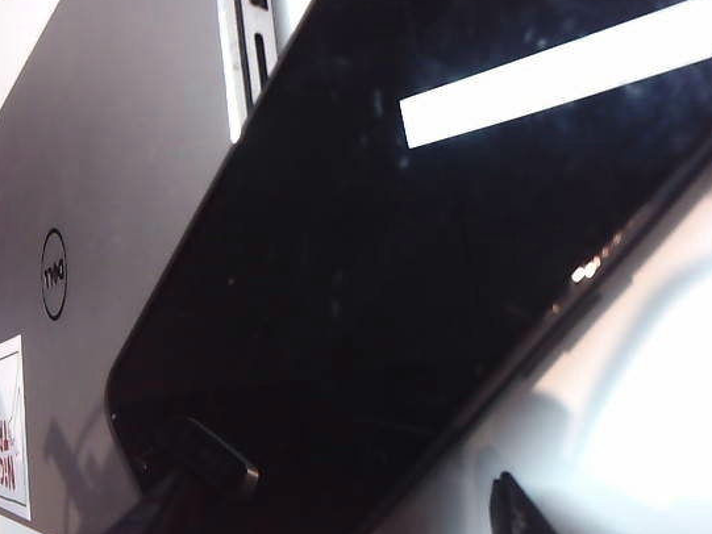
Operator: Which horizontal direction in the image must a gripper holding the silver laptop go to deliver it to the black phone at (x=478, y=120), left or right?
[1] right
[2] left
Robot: 1
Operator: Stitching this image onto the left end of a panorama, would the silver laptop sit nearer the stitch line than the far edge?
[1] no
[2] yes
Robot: 1
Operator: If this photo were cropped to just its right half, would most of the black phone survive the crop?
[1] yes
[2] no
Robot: 1
